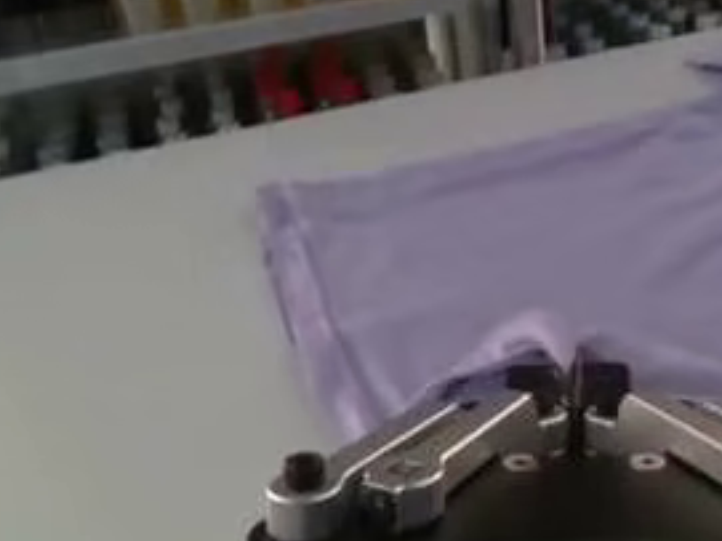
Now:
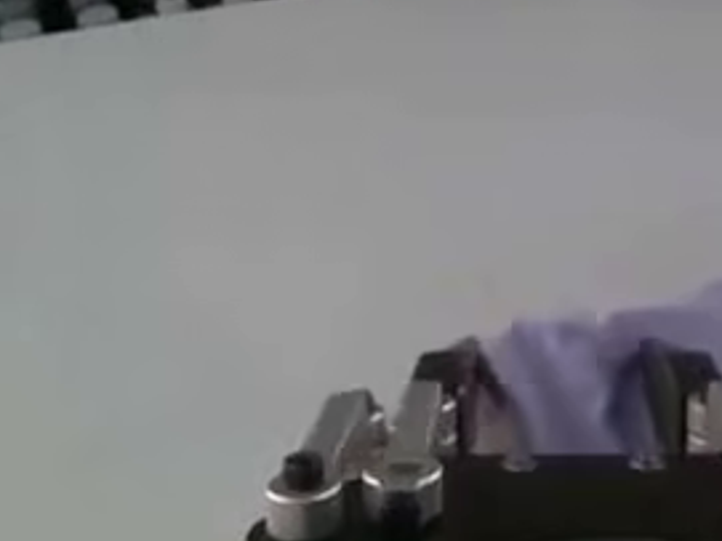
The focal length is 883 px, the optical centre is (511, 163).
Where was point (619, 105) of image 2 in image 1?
[394, 195]
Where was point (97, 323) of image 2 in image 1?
[45, 328]
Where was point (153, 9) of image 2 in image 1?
[159, 144]
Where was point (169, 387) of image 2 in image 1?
[77, 356]
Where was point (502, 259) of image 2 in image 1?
[284, 286]
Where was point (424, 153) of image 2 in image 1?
[260, 229]
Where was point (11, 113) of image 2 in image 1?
[15, 218]
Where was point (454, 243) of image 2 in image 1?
[259, 279]
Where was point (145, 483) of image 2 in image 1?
[55, 399]
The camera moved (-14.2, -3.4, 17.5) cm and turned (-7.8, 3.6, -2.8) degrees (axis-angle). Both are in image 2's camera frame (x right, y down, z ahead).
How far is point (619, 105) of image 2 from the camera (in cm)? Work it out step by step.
Match in image 1: (394, 195)
Lens distortion: small
Corrected for the turn = (394, 195) rotated by (7.8, -3.6, 2.8) degrees = (338, 67)
Disparity in x = 338 - 619 = -281 px
Pixels from centre = 338 - 511 = -173 px
Depth = (focal length × move right - pixels from centre × move ahead) / disparity = (883 × (-14.2) - (-173) × 17.5) / (-281) = (-12538.6 - (-3027.5)) / (-281) = -9511.1 / (-281) = 33.8 cm
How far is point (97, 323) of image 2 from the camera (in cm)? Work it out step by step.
Match in image 1: (45, 328)
Lens distortion: small
Corrected for the turn = (45, 328) rotated by (7.8, -3.6, 2.8) degrees = (-26, 185)
Disparity in y = 185 - 323 = -138 px
Pixels from centre = 185 - 163 = 22 px
Depth = (focal length × move down - pixels from centre × move ahead) / disparity = (883 × (-3.4) - 22 × 17.5) / (-138) = (-3002.2 - 385) / (-138) = -3387.2 / (-138) = 24.5 cm
